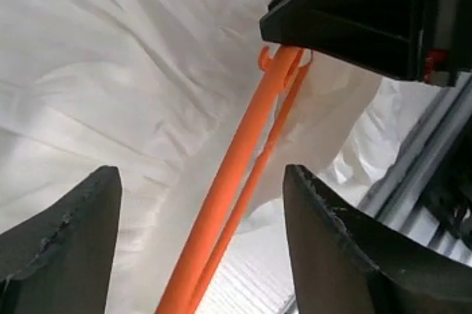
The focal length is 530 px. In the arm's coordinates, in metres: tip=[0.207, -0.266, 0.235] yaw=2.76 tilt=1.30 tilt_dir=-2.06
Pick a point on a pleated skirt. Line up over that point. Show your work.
Pleated skirt: pixel (69, 73)
Spot straight below the gripper: (83, 270)
Gap right in the picture ≈ -0.022 m
Gap up in the picture ≈ 0.142 m
Picture right, in the arm's axes = (cos(yaw), sin(yaw)) = (cos(2.76), sin(2.76)) = (-0.928, 0.372)
Picture up, in the arm's axes = (-sin(yaw), cos(yaw)) = (-0.372, -0.928)
Move = gap right × picture right + gap up × picture up = -0.022 × (-0.928, 0.372) + 0.142 × (-0.372, -0.928) = (-0.032, -0.140) m
Target = tip + move = (0.207, -0.266) + (-0.032, -0.140) = (0.175, -0.406) m
Length of the move = √((-0.032)² + (-0.140)²) = 0.144 m
Lined up to begin with (within 0.02 m)? 0.144 ≥ 0.02, so no
